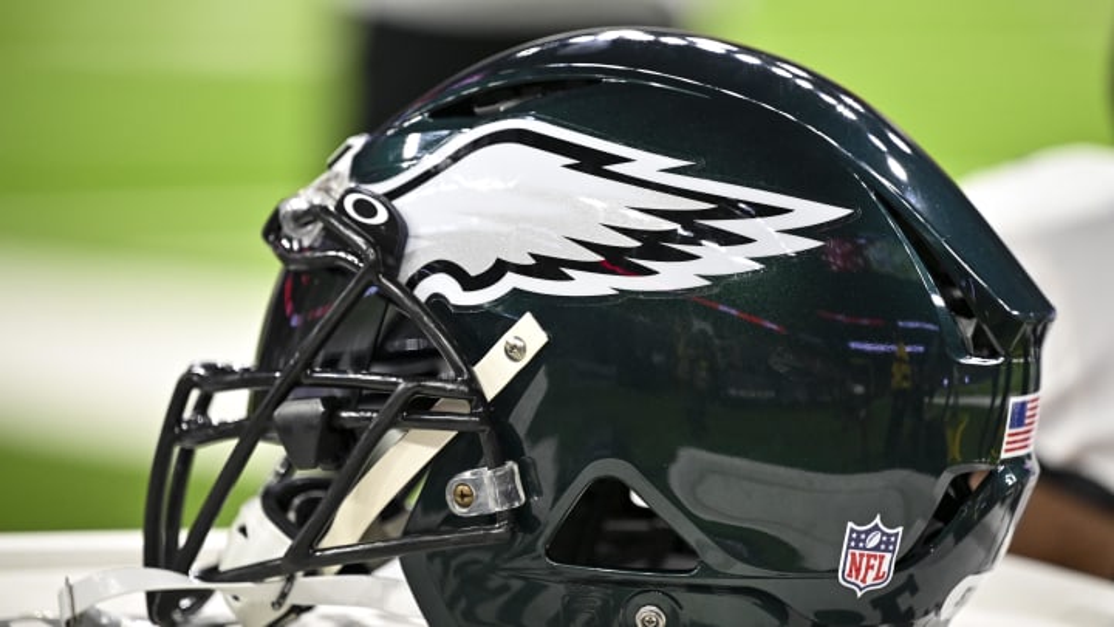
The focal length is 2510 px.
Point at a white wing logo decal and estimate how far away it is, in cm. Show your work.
Location: (577, 217)
Endpoints: (373, 189), (847, 212)
Size in pixels = √((847 - 373)² + (212 - 189)²) = 475 px
Actual size ≈ 21.3 cm
Depth = focal length · actual size / size in pixels = 2510 · 21.3 / 475 = 112.6 cm
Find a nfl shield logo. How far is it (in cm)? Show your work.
Location: (868, 555)
Endpoints: (856, 595), (881, 514)
Size in pixels = √((881 - 856)² + (595 - 514)²) = 85 px
Actual size ≈ 3.7 cm
Depth = focal length · actual size / size in pixels = 2510 · 3.7 / 85 = 109.3 cm
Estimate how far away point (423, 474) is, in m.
1.16
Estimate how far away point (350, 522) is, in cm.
116.1
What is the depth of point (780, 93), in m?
1.14
